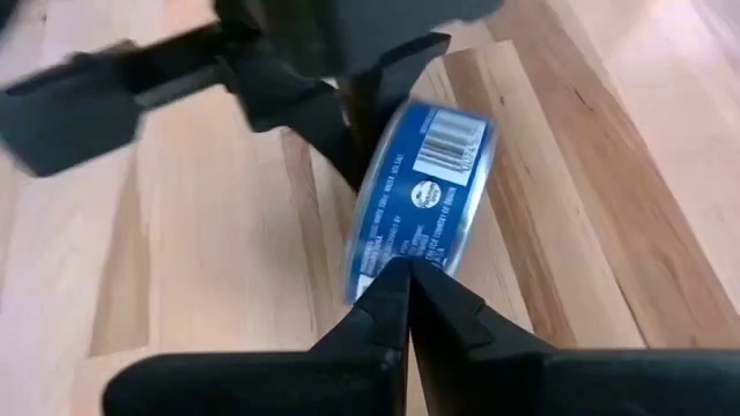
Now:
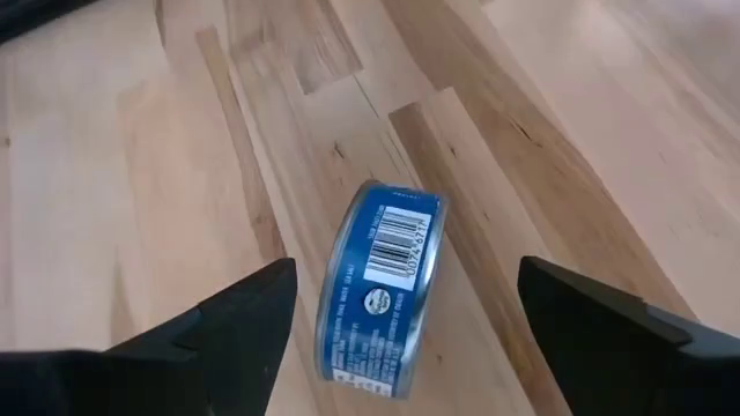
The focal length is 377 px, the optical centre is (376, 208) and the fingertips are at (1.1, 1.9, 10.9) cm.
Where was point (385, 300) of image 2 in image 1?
[434, 193]
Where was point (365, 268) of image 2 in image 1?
[415, 159]
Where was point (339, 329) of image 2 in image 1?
[377, 224]
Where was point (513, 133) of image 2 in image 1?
[568, 95]
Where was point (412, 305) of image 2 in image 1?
[462, 202]
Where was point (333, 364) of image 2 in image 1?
[362, 269]
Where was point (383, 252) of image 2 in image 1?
[435, 146]
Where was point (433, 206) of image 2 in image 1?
[486, 120]
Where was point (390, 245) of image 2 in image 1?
[443, 141]
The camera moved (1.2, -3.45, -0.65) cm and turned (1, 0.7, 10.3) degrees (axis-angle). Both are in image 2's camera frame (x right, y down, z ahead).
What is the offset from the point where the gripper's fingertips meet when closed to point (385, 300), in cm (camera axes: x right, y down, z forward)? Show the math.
In image 1: (434, 193)
Lens distortion: small
Corrected for the turn = (434, 193) rotated by (-1, -0.7, -10.3) degrees = (426, 190)
Disparity in y = 190 - 300 = -110 px
Pixels from centre = 190 - 208 = -18 px
Depth = (focal length * move down - pixels from centre * move ahead) / disparity = (377 * (-3.45) - (-18) * (-0.65)) / (-110) = (-1300.65 - 11.7) / (-110) = -1312.35 / (-110) = 11.9 cm
Right of the camera = (x - centre x) * depth / focal length = (385 - 376) * 11.9 / 377 = 0.3 cm
Down from the camera = (y - centre y) * depth / focal length = (300 - 208) * 11.9 / 377 = 2.9 cm
From the fingertips = (right, down, depth) - fingertips = (0.3, 2.9, 11.9) - (1.1, 1.9, 10.9) = (-0.8, 1.0, 1.0) cm
Between the fingers? maybe
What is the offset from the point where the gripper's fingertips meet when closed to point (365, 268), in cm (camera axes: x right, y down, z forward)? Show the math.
In image 1: (415, 159)
Lens distortion: small
Corrected for the turn = (415, 159) rotated by (-1, -0.7, -10.3) degrees = (402, 160)
Disparity in y = 160 - 268 = -108 px
Pixels from centre = 160 - 208 = -48 px
Depth = (focal length * move down - pixels from centre * move ahead) / disparity = (377 * (-3.45) - (-48) * (-0.65)) / (-108) = (-1300.65 - 31.2) / (-108) = -1331.85 / (-108) = 12.3 cm
Right of the camera = (x - centre x) * depth / focal length = (365 - 376) * 12.3 / 377 = -0.4 cm
Down from the camera = (y - centre y) * depth / focal length = (268 - 208) * 12.3 / 377 = 2.0 cm
From the fingertips = (right, down, depth) - fingertips = (-0.4, 2.0, 12.3) - (1.1, 1.9, 10.9) = (-1.5, 0.1, 1.4) cm
Between the fingers? maybe
